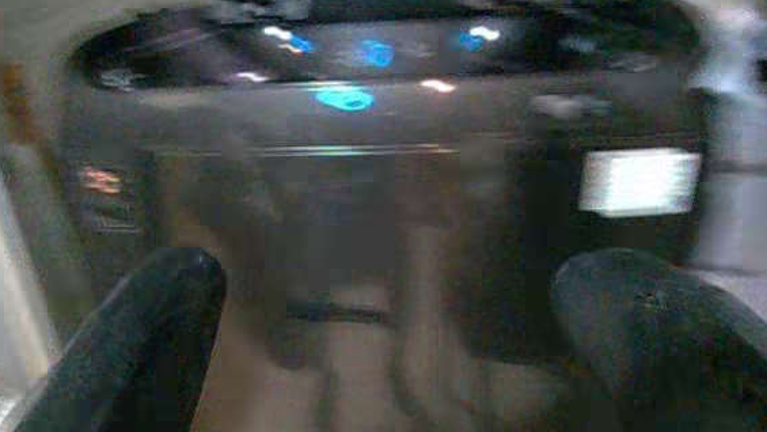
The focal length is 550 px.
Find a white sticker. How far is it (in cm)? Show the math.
Position in the image: (627, 182)
Edges: (640, 150), (640, 215)
Apparent size = 215 − 150 = 65 px
Physical size ≈ 4.6 cm
Distance from the camera = focal length × physical size / apparent size = 550 × 4.6 / 65 = 38.9 cm
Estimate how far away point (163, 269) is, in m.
0.09
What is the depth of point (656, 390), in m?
0.08
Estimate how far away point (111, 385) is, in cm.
6.3
